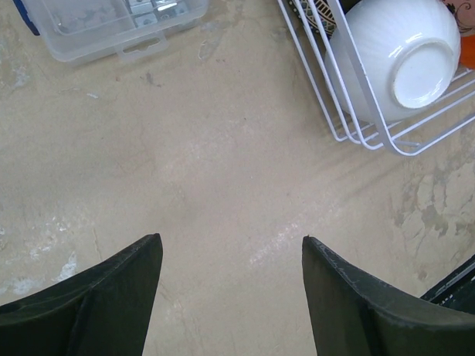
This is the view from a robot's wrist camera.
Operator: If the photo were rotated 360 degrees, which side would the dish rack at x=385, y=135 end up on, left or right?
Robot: right
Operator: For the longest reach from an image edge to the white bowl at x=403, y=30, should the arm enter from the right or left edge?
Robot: left
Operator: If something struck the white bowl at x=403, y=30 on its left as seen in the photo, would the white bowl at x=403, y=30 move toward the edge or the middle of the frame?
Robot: the edge
